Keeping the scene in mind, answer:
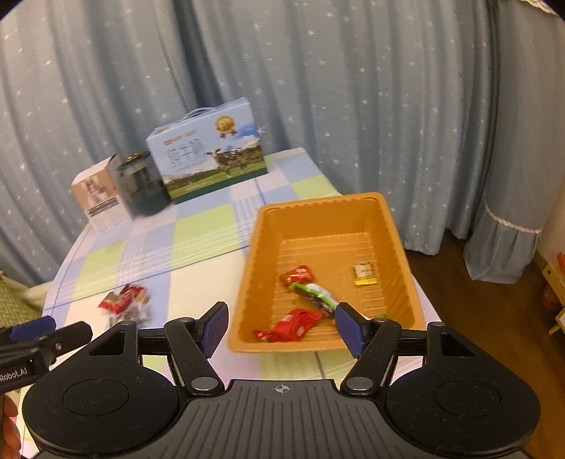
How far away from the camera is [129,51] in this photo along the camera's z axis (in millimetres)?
570

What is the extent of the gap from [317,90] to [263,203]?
474mm

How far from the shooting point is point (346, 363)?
0.290 m

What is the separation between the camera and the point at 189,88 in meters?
0.643

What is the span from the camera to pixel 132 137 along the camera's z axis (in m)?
0.768

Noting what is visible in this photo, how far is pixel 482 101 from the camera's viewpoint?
0.779 metres

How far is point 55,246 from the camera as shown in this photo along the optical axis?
87.6 cm

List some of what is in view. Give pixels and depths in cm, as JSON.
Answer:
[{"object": "larger red packet", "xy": [293, 325], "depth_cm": 31.7}, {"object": "small yellow candy", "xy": [364, 273], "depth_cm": 37.3}, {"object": "small red wrapper", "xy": [297, 274], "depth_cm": 38.9}, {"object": "blue star-print curtains", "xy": [388, 106], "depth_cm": 87.3}, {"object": "long green-and-white wrapper", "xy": [314, 294], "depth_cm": 33.9}]

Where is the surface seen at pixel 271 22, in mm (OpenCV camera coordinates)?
(-32, -665, 584)

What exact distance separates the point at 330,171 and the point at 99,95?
2.874 ft

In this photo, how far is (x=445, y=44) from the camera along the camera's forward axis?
0.618 m

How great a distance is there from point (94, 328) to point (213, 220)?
0.351 m

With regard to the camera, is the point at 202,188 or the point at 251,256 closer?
the point at 251,256

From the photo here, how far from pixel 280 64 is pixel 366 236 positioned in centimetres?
60.5

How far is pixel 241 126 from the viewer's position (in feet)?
1.970

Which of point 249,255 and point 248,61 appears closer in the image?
point 249,255

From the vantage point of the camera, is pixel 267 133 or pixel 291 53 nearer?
pixel 291 53

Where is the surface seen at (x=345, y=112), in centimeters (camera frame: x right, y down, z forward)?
(21.7, -45.2, 80.9)
